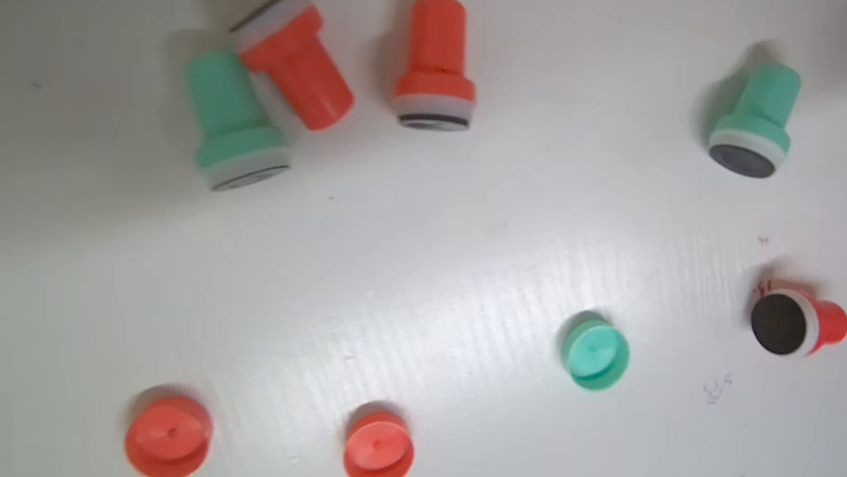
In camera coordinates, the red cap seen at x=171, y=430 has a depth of 19 centimeters.
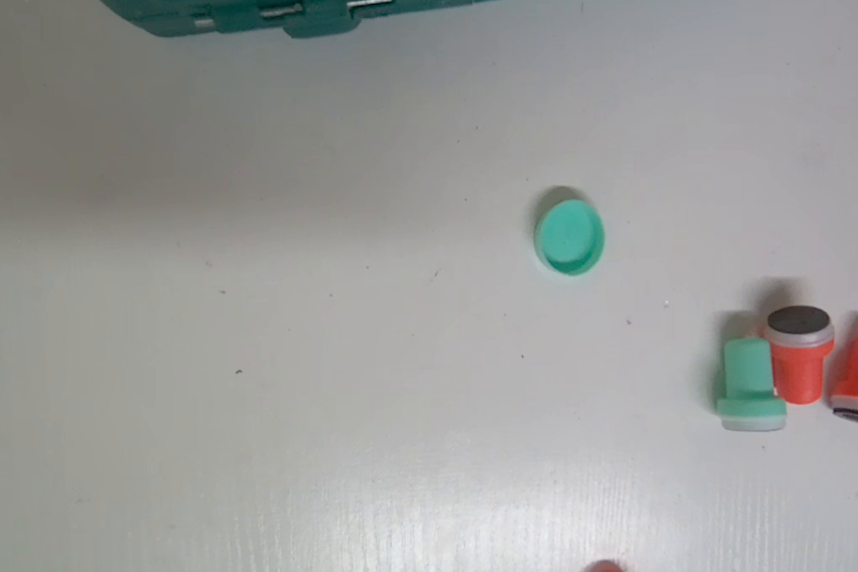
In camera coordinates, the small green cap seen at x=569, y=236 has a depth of 22 centimeters.
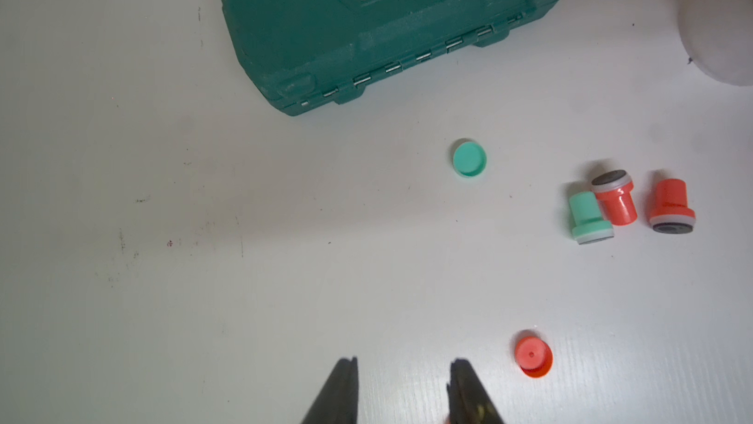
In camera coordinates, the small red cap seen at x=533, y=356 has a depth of 23 centimeters.
